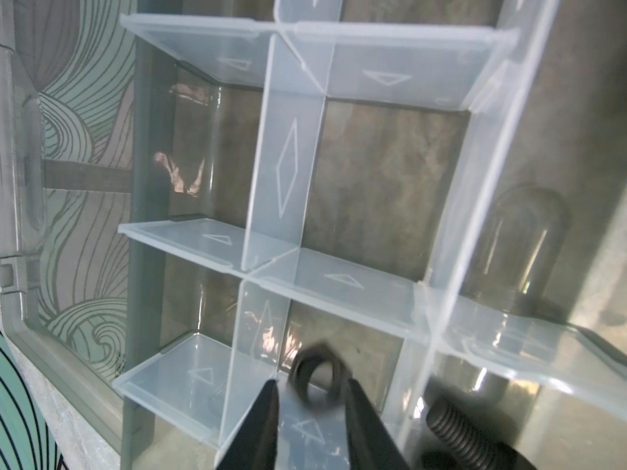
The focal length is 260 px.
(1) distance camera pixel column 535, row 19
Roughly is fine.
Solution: 6 cm
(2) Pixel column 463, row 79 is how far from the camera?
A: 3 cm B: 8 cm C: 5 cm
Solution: B
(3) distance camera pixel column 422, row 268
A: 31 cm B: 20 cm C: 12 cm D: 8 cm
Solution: C
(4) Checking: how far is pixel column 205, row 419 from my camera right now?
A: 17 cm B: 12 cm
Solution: B
